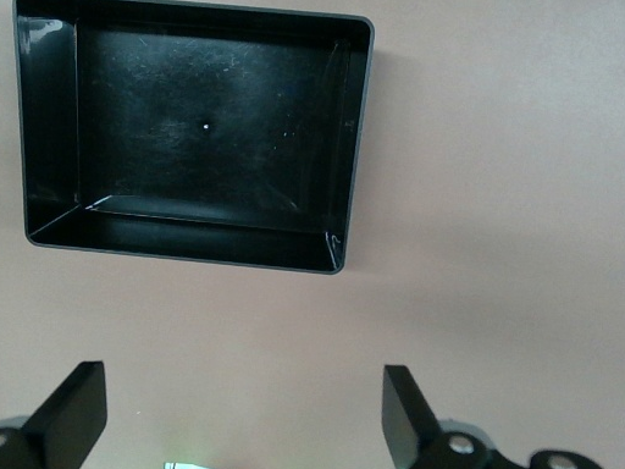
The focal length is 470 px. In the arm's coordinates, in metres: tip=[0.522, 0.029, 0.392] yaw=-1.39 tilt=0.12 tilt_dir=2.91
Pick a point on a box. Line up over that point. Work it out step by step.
Box: pixel (191, 9)
Where the gripper would land: (284, 179)
Offset right in the image: about -0.082 m
Offset up in the image: about 0.174 m
Image right, in the arm's axes = (cos(yaw), sin(yaw)) = (cos(-1.39), sin(-1.39)) = (0.180, -0.984)
Image up, in the arm's axes = (-sin(yaw), cos(yaw)) = (0.984, 0.180)
Move = offset right * image right + offset up * image up = -0.082 * (0.180, -0.984) + 0.174 * (0.984, 0.180) = (0.156, 0.112) m
New position = tip + move = (0.522, 0.029) + (0.156, 0.112) = (0.678, 0.141) m
Distance to move = sqrt(0.156^2 + 0.112^2) = 0.192 m
Lined up to begin with (within 0.02 m)? 0.192 >= 0.02, so no
